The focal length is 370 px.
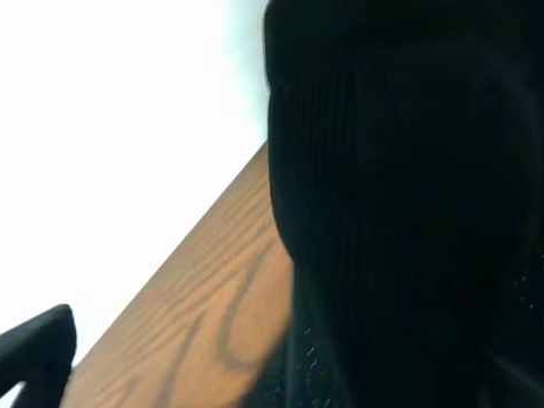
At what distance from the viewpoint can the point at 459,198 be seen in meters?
0.191

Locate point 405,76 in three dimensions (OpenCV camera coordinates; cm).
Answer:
(7.2, -6.9, 20.1)

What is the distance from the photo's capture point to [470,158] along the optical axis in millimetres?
194

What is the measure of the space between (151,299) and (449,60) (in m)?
0.304

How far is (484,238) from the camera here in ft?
0.626

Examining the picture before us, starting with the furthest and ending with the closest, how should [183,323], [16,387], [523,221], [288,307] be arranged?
[183,323]
[288,307]
[523,221]
[16,387]

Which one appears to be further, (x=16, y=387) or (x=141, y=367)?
(x=141, y=367)

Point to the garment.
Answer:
(439, 204)

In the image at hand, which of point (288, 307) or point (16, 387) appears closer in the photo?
point (16, 387)

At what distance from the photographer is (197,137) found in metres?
0.265

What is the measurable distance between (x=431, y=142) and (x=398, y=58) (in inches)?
2.04

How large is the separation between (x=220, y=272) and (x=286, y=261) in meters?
0.063

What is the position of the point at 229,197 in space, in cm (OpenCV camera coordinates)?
(-3.5, -0.5, 30.3)

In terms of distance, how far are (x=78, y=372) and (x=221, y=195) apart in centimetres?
27.4

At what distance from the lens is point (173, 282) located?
1.074 feet

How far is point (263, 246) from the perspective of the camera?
279 millimetres

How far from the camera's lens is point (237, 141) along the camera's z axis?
279 millimetres

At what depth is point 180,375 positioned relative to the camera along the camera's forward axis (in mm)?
310
